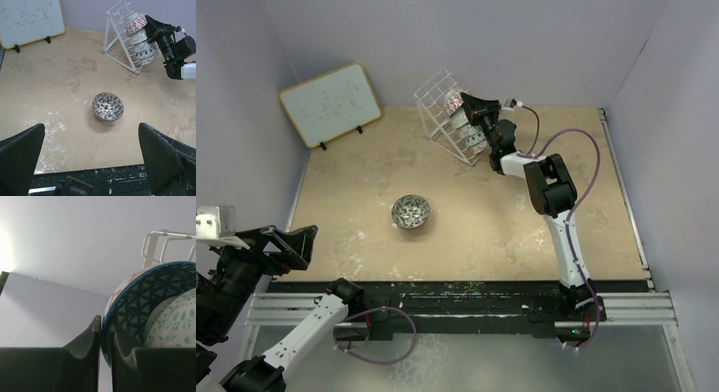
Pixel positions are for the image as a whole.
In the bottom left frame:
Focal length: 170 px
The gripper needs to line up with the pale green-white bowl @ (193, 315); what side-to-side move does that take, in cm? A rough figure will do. Right by 6 centimetres.
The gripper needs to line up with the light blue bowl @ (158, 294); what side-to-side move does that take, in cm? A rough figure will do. Right by 6 centimetres.
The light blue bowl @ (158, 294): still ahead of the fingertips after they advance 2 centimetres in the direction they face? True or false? True.
